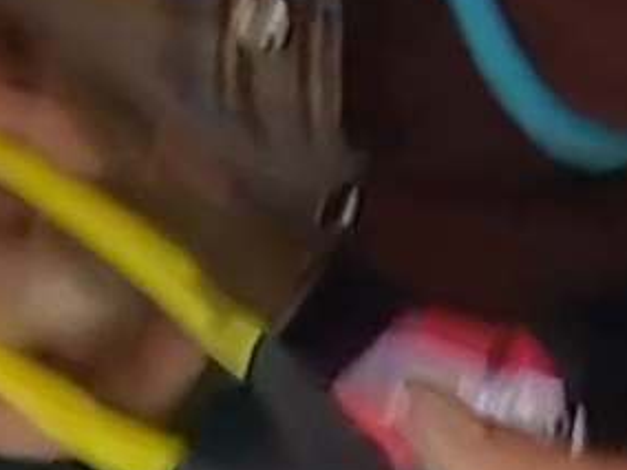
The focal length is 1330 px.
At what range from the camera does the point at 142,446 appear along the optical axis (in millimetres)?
281

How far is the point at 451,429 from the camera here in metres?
0.252

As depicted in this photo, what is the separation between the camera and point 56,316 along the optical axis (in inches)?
11.60

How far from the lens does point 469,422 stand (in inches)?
9.92

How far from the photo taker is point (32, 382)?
282mm

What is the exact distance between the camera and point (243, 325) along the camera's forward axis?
286 millimetres

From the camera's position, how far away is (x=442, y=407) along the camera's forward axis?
25.3 centimetres
